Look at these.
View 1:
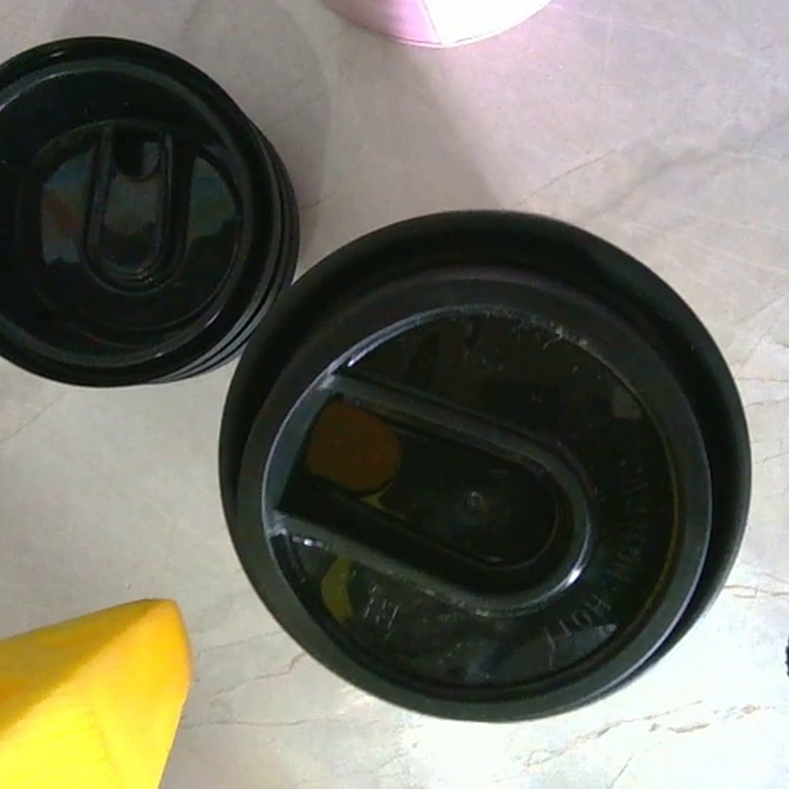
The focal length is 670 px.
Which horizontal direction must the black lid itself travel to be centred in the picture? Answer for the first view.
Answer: right
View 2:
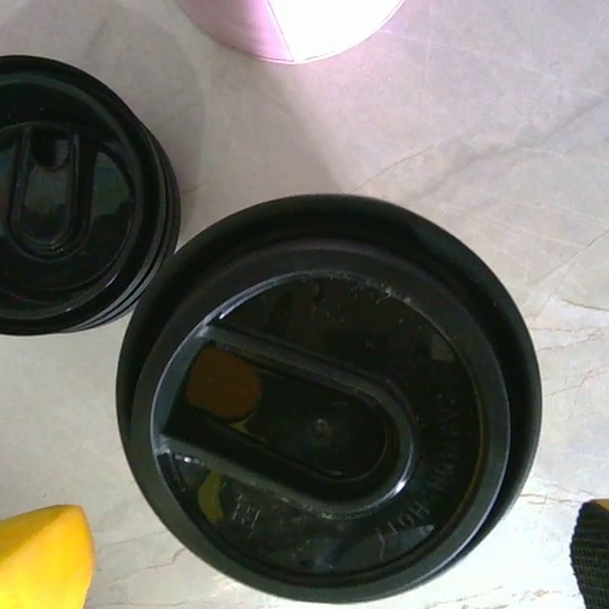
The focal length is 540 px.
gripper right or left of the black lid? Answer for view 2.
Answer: right
